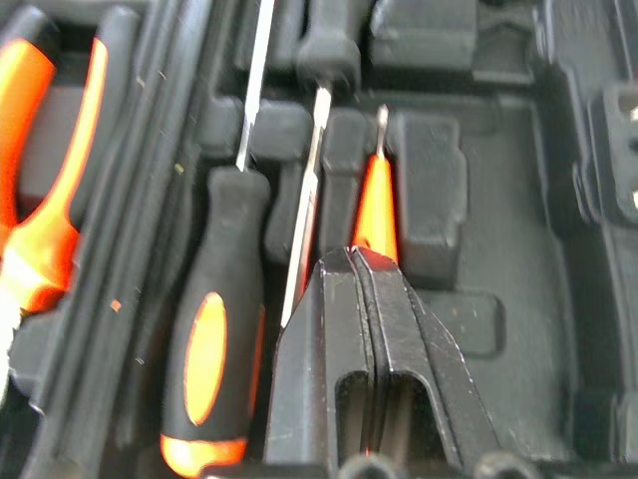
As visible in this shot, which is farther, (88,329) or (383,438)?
(88,329)

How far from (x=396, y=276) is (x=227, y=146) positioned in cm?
6.5

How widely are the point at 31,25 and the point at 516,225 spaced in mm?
175

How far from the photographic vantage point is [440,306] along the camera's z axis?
0.397 ft

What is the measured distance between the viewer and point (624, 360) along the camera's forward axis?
3.87 inches

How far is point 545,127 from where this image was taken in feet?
0.426

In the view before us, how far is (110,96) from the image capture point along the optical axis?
12.2 centimetres

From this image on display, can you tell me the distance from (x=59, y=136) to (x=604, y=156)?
16.8 centimetres

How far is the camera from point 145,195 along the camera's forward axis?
0.373 feet

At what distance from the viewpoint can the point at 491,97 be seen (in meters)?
0.137

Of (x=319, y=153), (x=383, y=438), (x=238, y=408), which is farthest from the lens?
(x=319, y=153)

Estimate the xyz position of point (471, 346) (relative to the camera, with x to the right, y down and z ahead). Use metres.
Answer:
(0.045, 0.031, 0.117)

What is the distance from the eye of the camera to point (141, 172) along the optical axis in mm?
115

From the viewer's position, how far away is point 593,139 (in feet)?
0.368

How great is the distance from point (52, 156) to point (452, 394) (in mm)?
139

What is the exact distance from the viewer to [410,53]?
0.423 feet

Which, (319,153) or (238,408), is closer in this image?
(238,408)

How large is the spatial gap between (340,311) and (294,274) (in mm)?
34

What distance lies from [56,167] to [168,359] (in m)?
0.076

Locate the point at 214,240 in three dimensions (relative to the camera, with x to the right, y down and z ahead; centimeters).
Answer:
(-2.9, -0.1, 11.2)

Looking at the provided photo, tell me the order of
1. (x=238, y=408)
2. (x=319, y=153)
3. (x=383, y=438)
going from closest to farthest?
(x=383, y=438) → (x=238, y=408) → (x=319, y=153)

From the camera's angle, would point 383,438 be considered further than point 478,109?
No

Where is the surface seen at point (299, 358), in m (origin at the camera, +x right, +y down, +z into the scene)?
(-0.003, 0.021, 0.072)
